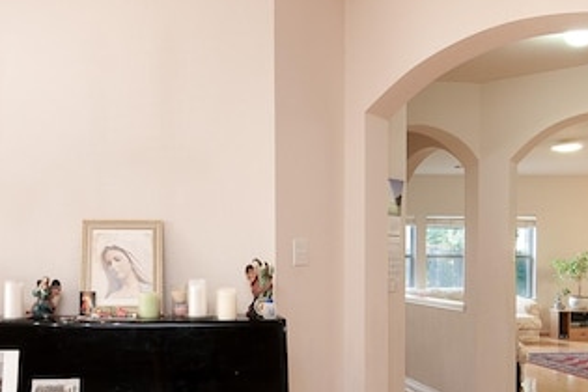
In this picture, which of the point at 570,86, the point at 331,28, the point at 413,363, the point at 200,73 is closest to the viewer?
the point at 200,73

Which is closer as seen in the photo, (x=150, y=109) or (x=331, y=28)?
(x=150, y=109)

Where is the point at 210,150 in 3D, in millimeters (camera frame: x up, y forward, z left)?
(213, 3016, 407)

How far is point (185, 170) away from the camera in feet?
9.78

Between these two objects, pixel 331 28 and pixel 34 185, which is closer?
pixel 34 185

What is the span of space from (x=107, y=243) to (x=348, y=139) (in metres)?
1.52

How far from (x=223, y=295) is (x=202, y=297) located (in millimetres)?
95

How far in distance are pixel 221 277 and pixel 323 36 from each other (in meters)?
1.44

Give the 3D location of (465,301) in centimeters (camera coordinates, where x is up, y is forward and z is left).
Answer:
(-90, 550, -141)

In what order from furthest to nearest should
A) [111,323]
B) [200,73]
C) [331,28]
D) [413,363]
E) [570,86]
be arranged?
[413,363] → [570,86] → [331,28] → [200,73] → [111,323]

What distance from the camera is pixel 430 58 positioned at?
3478 millimetres

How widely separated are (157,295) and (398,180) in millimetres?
2196

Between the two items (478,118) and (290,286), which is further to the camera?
(478,118)

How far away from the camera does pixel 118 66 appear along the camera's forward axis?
9.73 feet

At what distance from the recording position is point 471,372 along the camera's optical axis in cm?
541

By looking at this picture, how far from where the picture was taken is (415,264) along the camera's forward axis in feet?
36.4

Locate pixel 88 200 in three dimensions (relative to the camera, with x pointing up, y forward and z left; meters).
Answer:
(-0.02, 2.87, 0.96)

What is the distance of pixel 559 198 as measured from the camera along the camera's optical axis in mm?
11617

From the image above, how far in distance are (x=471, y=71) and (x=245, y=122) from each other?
2.79 metres

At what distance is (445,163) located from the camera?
9.99m

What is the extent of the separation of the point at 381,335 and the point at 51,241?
6.31ft

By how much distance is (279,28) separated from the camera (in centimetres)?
318

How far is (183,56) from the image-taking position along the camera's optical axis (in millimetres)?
3035
